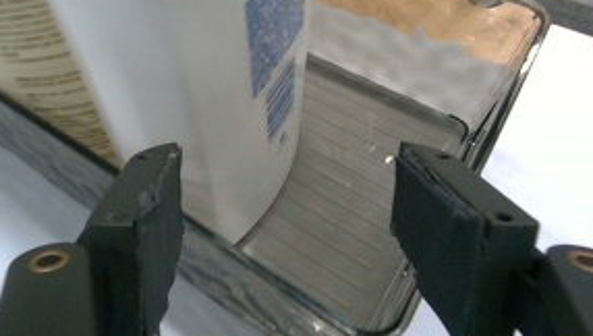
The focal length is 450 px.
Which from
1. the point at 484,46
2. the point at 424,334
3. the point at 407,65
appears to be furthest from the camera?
the point at 407,65

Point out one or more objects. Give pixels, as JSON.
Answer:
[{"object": "white bottle", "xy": [164, 36]}, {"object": "metal tray", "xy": [473, 125]}]

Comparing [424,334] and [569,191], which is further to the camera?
[569,191]

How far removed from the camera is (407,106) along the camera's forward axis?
25.1 cm

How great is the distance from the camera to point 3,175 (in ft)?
0.708

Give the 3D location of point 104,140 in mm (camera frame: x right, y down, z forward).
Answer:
(-79, -11, 178)

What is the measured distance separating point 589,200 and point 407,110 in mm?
94

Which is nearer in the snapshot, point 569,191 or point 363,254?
point 363,254

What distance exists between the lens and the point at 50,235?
0.200m

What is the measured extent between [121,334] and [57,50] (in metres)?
0.105

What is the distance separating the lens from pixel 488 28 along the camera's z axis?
0.667 ft

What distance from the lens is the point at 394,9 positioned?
21.9cm

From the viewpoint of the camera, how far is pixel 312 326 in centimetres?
12.6

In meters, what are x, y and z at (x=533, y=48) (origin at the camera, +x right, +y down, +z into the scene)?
(0.087, -0.044, 0.174)

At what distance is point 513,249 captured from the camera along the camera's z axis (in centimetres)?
7.4

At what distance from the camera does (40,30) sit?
130mm

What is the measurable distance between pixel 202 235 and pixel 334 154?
0.120 metres

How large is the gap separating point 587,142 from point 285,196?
0.524 feet
